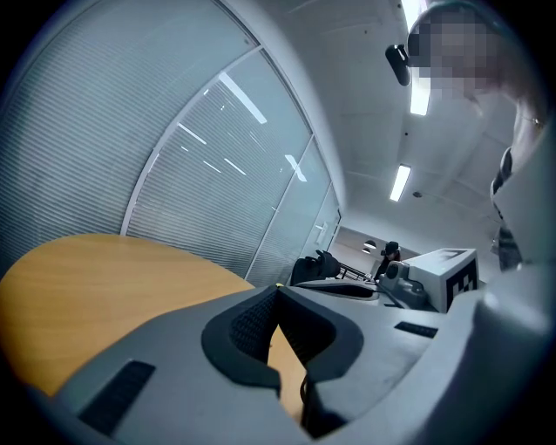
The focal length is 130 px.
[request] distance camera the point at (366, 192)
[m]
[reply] 3.512
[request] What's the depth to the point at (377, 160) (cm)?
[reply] 241.6
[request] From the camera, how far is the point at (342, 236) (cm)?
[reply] 412.8
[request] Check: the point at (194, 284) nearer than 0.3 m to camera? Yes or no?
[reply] No.
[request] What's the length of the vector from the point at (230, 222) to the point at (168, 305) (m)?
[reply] 0.750
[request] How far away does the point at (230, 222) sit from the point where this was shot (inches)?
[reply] 39.4
